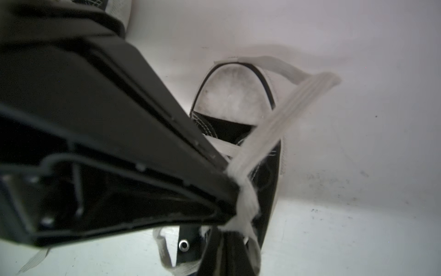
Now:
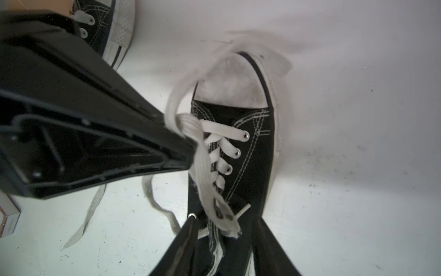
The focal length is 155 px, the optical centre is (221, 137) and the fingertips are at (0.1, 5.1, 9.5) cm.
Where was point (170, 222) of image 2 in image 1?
[159, 248]
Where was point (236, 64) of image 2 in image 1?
[244, 77]
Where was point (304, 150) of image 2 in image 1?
[307, 173]
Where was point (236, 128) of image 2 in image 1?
[240, 147]
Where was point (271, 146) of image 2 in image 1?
[276, 167]
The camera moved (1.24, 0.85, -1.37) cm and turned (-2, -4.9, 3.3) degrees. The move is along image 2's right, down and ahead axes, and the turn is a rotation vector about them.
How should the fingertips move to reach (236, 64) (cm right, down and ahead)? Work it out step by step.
Same point in image 1: (244, 77)
Lens distortion: small
Corrected for the turn = (244, 77) rotated by (2, 4.9, -3.3) degrees = (254, 68)
Parallax in x = 254 − 236 = 18 px
Pixels from centre = 254 − 221 = 33 px
Depth = (focal length × move right − pixels from centre × move ahead) ÷ parallax = (155 × 1.24 − 33 × (-1.37)) ÷ 18 = (192.2 − (-45.21)) ÷ 18 = 237.41 ÷ 18 = 13.2 cm
Right of the camera ≈ 1.3 cm
Down from the camera ≈ -5.8 cm
From the fingertips = (right, down, depth) − fingertips = (1.3, -5.8, 13.2) − (0.1, 5.1, 9.5) = (1.2, -10.9, 3.7) cm
Between the fingers? no
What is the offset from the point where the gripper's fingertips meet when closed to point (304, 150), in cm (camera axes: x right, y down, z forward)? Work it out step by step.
Same point in image 1: (307, 173)
Lens distortion: small
Corrected for the turn = (307, 173) rotated by (2, 4.9, -3.3) degrees = (326, 164)
Parallax in x = 326 − 304 = 22 px
Pixels from centre = 326 − 221 = 105 px
Depth = (focal length × move right − pixels from centre × move ahead) ÷ parallax = (155 × 1.24 − 105 × (-1.37)) ÷ 22 = (192.2 − (-143.85)) ÷ 22 = 336.05 ÷ 22 = 15.3 cm
Right of the camera = (x − centre x) × depth ÷ focal length = (304 − 221) × 15.3 ÷ 155 = 8.2 cm
Down from the camera = (y − centre y) × depth ÷ focal length = (150 − 137) × 15.3 ÷ 155 = 1.3 cm
From the fingertips = (right, down, depth) − fingertips = (8.2, 1.3, 15.3) − (0.1, 5.1, 9.5) = (8.1, -3.8, 5.8) cm
Between the fingers? no
